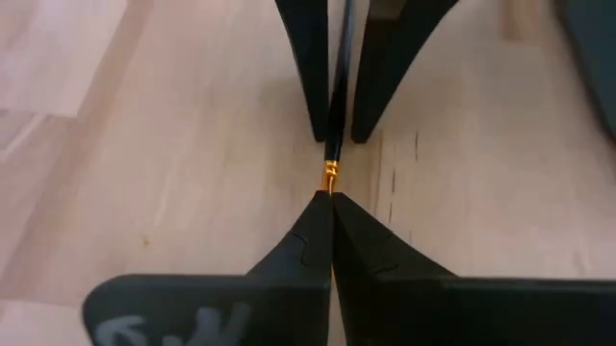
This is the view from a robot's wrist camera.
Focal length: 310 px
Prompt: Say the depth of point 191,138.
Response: The depth is 14.3 cm.

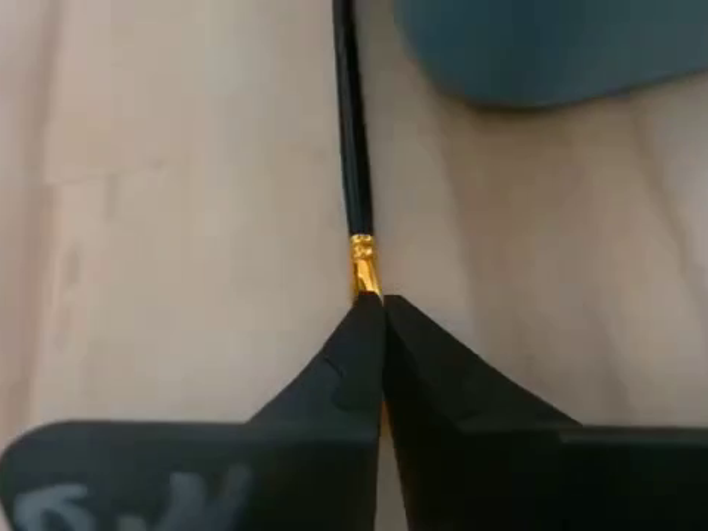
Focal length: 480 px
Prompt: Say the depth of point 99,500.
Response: The depth is 3.5 cm.

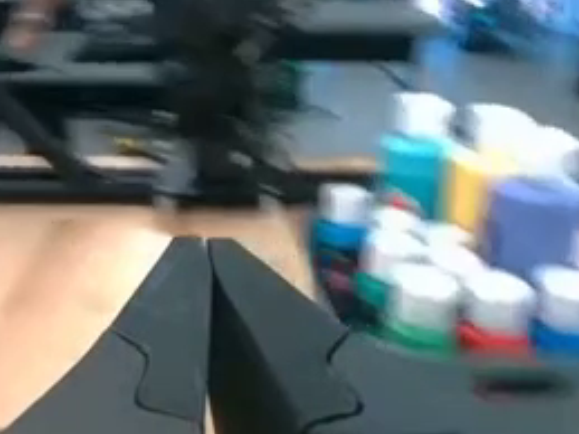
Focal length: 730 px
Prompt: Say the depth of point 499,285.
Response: The depth is 38.1 cm.

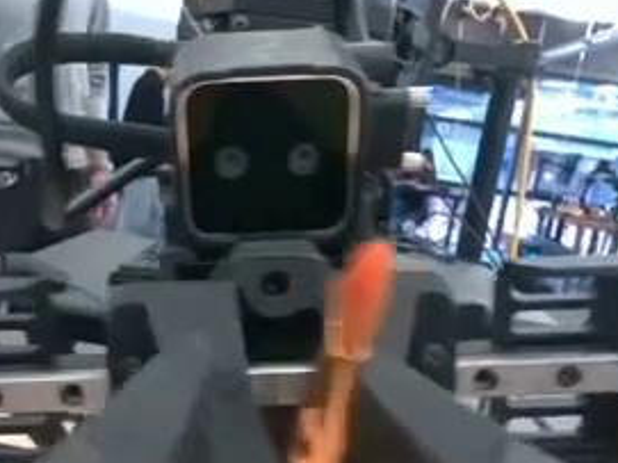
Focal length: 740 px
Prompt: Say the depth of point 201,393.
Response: The depth is 8.8 cm.

